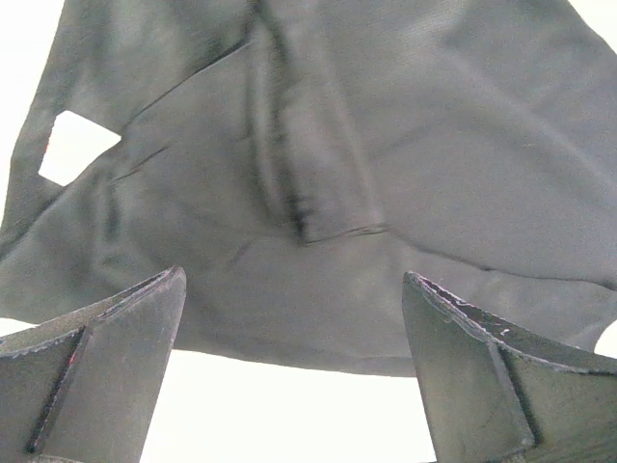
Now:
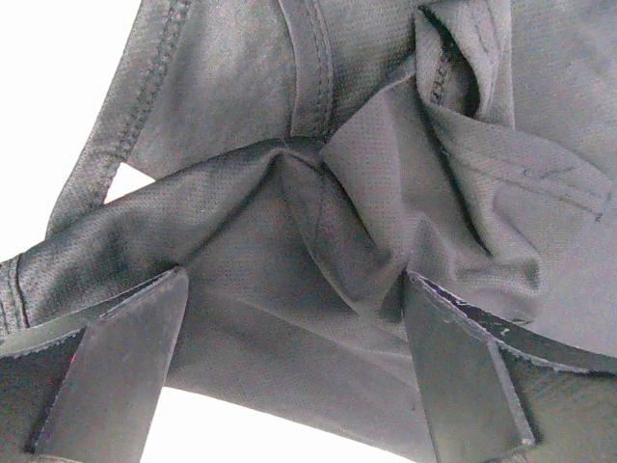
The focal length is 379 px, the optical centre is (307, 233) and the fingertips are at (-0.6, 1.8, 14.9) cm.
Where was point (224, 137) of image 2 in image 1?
[140, 89]
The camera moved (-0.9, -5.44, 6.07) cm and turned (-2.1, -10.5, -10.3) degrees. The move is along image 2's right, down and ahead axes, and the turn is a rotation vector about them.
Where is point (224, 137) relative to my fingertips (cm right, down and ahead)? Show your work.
Match in image 1: (140, 89)
Lens distortion: small
With the camera's turn undone = (140, 89) rotated by (2.1, 10.5, 10.3) degrees = (243, 61)
Parallax in y = 61 − 137 = -76 px
Pixels from centre = 61 − 233 = -172 px
Depth = (focal length × move down − pixels from centre × move ahead) / parallax = (379 × (-5.44) − (-172) × 6.07) / (-76) = (-2061.76 − (-1044.04)) / (-76) = -1017.72 / (-76) = 13.4 cm
Right of the camera = (x − centre x) × depth / focal length = (224 − 307) × 13.4 / 379 = -2.9 cm
Down from the camera = (y − centre y) × depth / focal length = (137 − 233) × 13.4 / 379 = -3.4 cm
Offset = (right, down, depth) − fingertips = (-2.9, -3.4, 13.4) − (-0.6, 1.8, 14.9) = (-2.3, -5.2, -1.5) cm
If I closed now, would that point be between the fingertips? no
